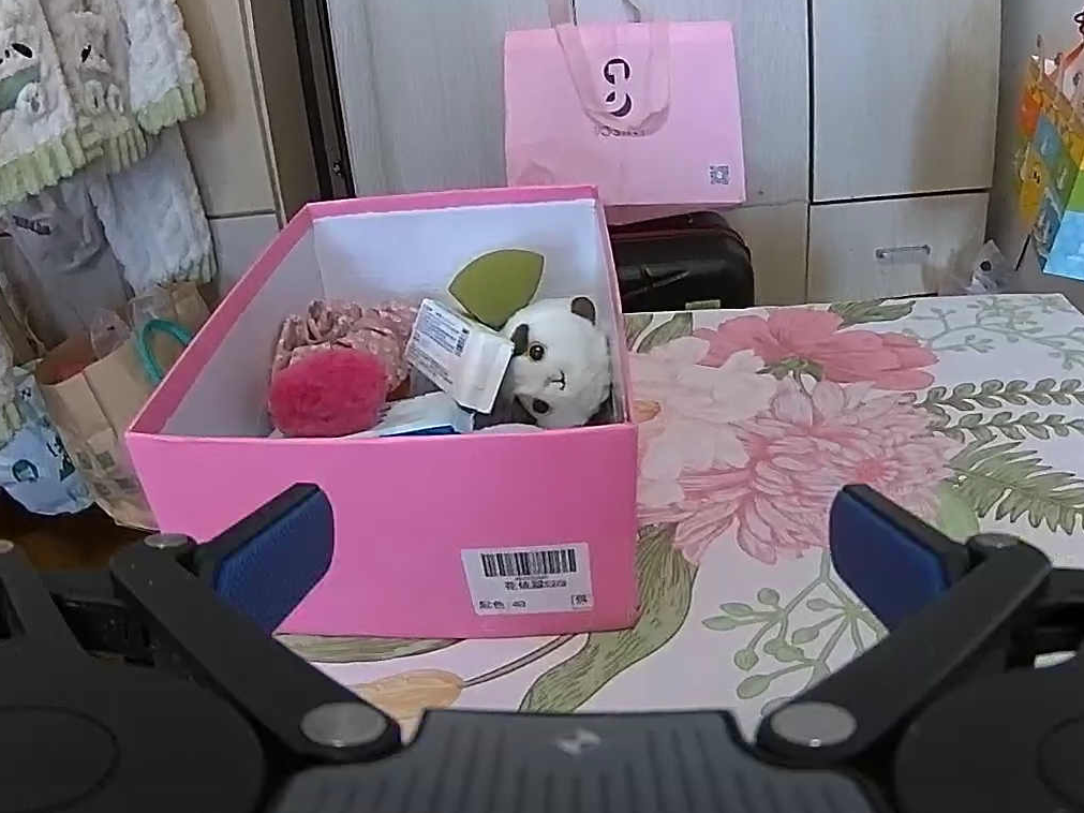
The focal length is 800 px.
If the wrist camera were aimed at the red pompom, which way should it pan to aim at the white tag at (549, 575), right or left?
Right.
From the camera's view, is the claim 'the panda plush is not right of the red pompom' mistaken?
Yes.
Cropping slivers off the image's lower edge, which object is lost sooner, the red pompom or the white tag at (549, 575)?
The white tag.
